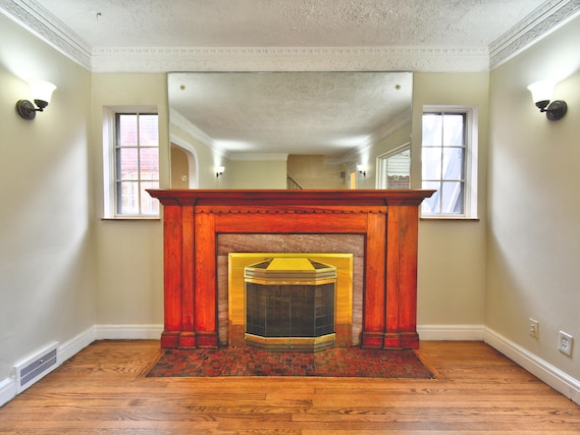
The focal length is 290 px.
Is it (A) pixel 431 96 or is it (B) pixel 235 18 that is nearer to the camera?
(B) pixel 235 18

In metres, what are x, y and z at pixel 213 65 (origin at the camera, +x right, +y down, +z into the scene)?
(-0.65, -1.29, 2.41)

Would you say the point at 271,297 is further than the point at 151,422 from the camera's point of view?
Yes

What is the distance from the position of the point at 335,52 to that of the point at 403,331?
2391 millimetres

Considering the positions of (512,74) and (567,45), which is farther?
(512,74)

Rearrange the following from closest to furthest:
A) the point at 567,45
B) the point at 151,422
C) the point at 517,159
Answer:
the point at 151,422, the point at 567,45, the point at 517,159

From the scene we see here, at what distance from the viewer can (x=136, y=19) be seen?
2030mm

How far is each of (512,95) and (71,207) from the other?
3.55 meters

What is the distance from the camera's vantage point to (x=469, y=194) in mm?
2572

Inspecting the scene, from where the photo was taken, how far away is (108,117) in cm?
252

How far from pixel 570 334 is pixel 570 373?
0.24 metres

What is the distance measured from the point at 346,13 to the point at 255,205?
1.52 m

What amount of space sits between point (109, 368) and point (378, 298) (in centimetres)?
213

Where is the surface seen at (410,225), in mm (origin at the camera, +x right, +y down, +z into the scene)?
(987, 66, 2376)

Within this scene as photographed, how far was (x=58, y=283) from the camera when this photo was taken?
6.94 ft

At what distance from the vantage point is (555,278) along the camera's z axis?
6.31 ft

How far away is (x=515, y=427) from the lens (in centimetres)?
158

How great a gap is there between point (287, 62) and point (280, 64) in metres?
0.06

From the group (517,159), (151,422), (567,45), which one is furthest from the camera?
(517,159)

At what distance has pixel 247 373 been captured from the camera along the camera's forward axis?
6.64 feet

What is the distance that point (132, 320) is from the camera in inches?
99.9

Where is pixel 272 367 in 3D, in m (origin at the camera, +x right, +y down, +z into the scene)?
(-0.13, 1.10, 2.10)

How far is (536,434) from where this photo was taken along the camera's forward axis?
1.53 metres
